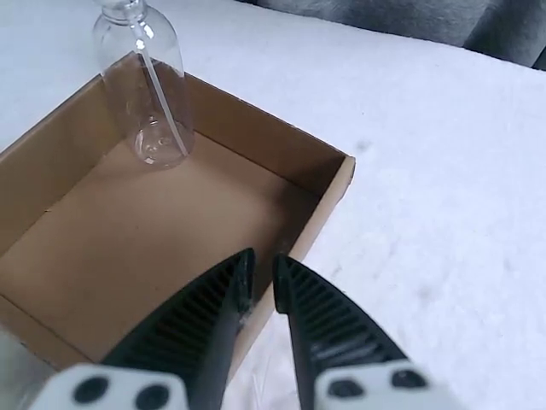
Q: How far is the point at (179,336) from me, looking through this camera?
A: Approx. 3.6 inches
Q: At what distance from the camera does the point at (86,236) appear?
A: Approx. 9.7 inches
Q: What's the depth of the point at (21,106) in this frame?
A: Approx. 12.0 inches
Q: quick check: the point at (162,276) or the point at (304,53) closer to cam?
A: The point at (162,276)
